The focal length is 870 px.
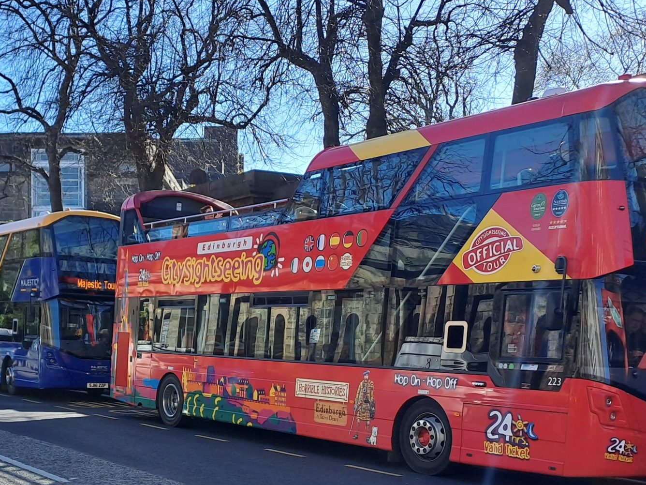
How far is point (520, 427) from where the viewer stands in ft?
30.7

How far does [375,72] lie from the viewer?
17060 millimetres

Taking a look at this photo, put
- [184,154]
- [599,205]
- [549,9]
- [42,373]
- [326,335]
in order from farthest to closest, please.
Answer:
[184,154], [42,373], [549,9], [326,335], [599,205]

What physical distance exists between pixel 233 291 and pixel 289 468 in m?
3.91

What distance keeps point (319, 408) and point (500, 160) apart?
4.35m

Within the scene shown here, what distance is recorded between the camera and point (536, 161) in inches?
376

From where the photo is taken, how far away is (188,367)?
587 inches

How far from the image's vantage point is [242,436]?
14.4 m

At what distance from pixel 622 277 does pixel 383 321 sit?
3.28 m

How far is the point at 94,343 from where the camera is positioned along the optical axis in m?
19.7

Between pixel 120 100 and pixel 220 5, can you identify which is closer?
pixel 220 5

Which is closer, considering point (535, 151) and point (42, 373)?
point (535, 151)

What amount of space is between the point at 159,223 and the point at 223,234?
234 cm

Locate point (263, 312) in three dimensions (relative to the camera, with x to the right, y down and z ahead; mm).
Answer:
(-911, 1073, 13342)

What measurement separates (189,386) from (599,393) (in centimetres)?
795

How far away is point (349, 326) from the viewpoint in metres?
11.8

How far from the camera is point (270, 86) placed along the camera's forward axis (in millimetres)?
18881

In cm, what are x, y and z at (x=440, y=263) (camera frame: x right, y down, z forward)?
(137, 25, 1044)

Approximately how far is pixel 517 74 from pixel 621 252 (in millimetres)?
7444

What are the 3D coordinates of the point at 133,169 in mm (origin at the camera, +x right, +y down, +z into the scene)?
(-6068, -2325, 27544)

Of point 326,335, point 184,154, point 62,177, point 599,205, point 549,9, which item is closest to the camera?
point 599,205

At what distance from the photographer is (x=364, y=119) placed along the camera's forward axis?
18958mm

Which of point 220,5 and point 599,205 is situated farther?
point 220,5
